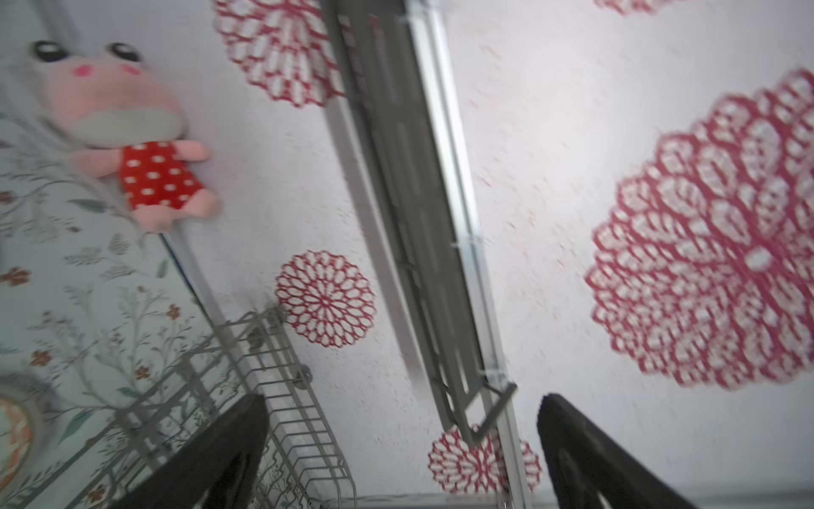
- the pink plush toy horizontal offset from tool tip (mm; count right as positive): -311
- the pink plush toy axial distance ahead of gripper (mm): 282
